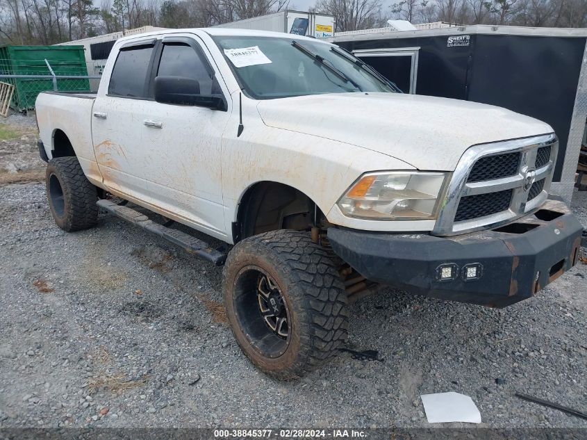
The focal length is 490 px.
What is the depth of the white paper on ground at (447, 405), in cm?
271.9
